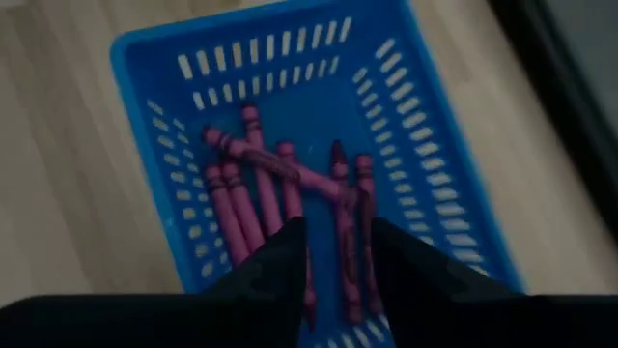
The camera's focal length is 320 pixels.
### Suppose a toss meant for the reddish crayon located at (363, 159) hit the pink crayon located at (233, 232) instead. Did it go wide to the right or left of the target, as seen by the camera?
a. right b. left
b

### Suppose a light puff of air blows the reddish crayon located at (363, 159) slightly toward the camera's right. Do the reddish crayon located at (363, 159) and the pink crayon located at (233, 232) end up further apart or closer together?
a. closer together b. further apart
b

